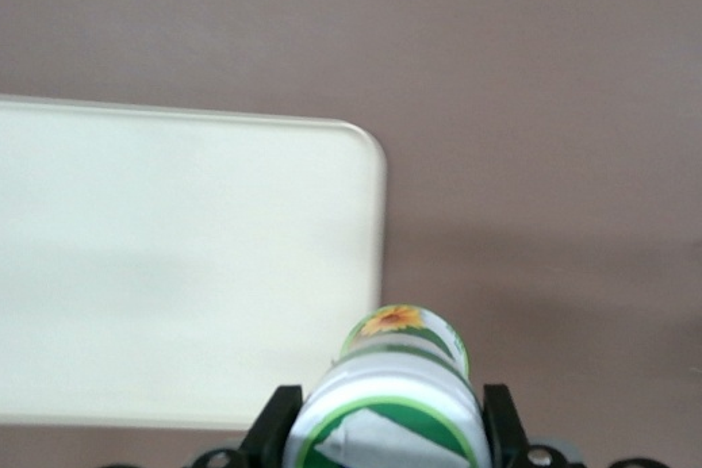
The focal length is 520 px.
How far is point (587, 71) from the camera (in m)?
0.42
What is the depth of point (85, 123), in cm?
40.9
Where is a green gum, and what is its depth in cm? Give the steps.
Location: (390, 447)
Edge pixels: (291, 426), (483, 426)
Span in the image = 483 - 291 = 192 px
Real span ≈ 4.7 cm
Depth = focal length * real span / span in the image = 520 * 4.7 / 192 = 12.7 cm
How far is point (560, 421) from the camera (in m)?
0.48
